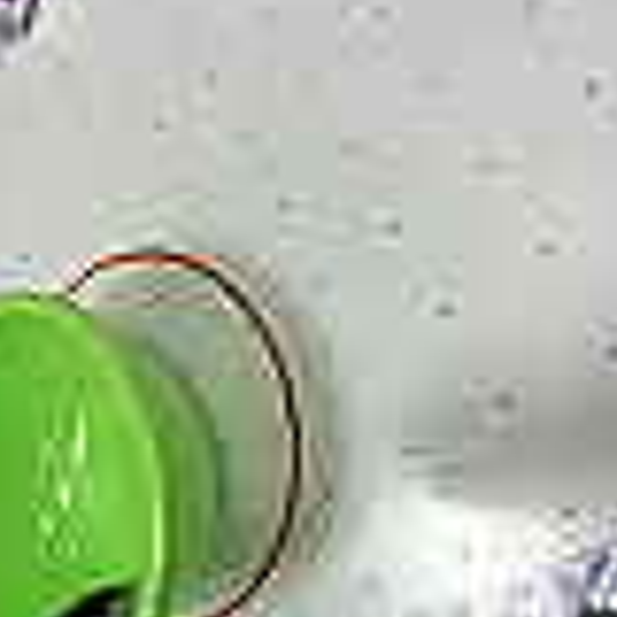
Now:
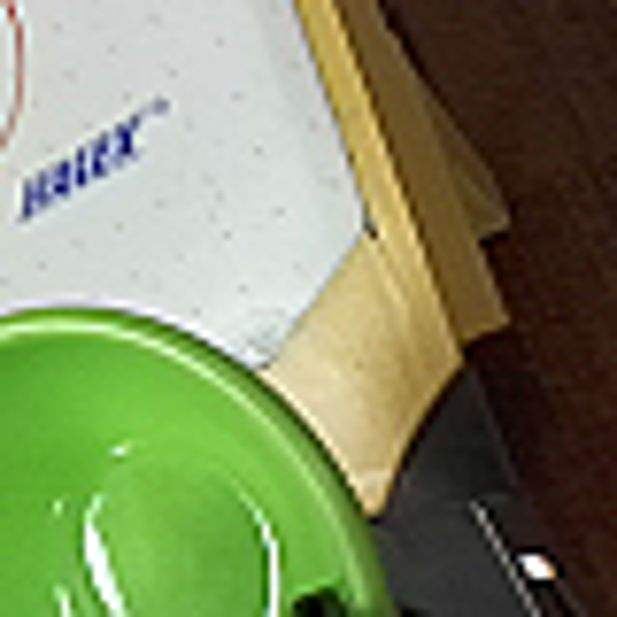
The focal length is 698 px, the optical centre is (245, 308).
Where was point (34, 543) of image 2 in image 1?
out of view
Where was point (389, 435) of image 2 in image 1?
out of view
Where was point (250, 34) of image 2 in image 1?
out of view
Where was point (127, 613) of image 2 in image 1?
out of view
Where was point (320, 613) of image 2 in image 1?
on the gripper
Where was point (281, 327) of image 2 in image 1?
out of view
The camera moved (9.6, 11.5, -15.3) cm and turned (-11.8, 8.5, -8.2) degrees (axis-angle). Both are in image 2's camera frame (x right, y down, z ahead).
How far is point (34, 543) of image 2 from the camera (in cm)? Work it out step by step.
Same point in image 1: out of view, so can't triangulate
Depth by eye ≈ 18.0 cm
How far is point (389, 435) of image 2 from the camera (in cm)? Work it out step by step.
Same point in image 1: out of view, so can't triangulate
Depth by eye ≈ 27.0 cm
